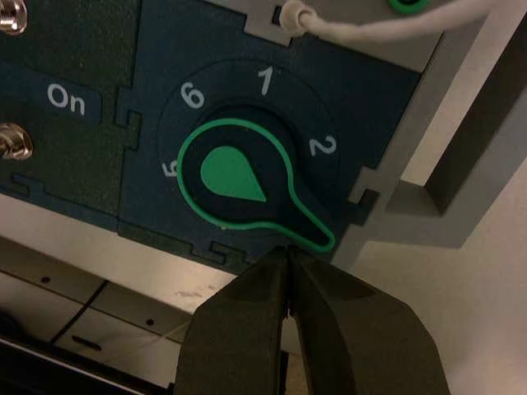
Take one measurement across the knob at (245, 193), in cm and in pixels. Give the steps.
True size ~ 4.0 cm
Endpoints: (198, 215), (297, 170)
Size in the image = sqrt((297 - 198)**2 + (215 - 170)**2) = 109 px
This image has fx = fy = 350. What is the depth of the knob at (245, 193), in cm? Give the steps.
Depth = focal length * true size / size in the image = 350 * 4.0 / 109 = 12.8 cm
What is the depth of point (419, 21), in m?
0.110
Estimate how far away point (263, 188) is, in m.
0.123
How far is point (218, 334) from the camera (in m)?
0.073
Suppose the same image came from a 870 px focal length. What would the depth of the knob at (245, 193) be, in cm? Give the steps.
Depth = focal length * true size / size in the image = 870 * 4.0 / 109 = 31.9 cm
